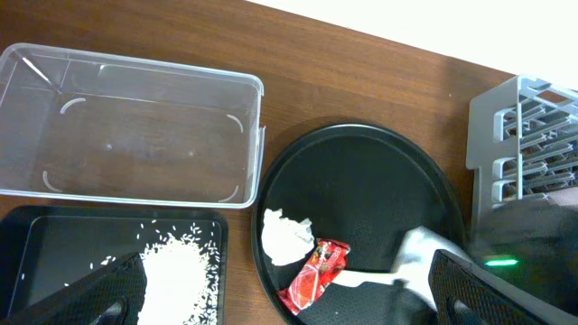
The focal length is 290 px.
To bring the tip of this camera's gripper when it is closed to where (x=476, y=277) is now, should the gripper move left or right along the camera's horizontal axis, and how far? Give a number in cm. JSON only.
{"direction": "right", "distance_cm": 4.8}

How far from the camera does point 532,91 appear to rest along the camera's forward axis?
0.530m

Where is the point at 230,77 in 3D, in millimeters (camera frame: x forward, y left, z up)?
(404, 85, 118)

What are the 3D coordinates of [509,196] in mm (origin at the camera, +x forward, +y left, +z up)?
(463, -347, -53)

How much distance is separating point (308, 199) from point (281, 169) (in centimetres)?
6.5

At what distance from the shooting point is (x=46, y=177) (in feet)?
1.342

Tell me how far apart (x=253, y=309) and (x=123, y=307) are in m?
0.375

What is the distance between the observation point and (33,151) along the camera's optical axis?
409 mm

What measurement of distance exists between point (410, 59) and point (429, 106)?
0.360ft

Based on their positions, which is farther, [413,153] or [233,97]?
[413,153]

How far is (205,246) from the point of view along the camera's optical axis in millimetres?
424

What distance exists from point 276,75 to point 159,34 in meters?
0.216

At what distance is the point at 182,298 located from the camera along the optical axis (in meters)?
0.398

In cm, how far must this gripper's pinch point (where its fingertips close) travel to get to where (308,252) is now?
37.2

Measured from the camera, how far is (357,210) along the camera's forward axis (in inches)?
19.30

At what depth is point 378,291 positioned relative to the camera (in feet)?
1.507

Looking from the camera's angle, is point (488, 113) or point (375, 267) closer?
point (375, 267)

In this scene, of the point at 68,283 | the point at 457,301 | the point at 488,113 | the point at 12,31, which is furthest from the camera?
the point at 488,113

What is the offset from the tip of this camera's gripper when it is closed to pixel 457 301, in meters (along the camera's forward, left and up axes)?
(-0.014, -0.047, -0.005)

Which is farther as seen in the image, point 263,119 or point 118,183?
point 263,119

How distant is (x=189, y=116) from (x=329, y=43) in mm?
307

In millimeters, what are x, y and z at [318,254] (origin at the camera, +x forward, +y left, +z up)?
(435, -39, -135)

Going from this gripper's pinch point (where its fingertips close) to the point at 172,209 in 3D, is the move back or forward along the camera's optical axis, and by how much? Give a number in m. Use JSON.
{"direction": "forward", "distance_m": 0.331}

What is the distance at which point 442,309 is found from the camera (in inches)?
3.46

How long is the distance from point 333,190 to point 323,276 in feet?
0.451

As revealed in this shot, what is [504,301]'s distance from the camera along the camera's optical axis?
0.208 ft

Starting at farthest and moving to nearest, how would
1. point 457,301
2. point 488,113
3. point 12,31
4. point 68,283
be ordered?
point 488,113, point 12,31, point 68,283, point 457,301
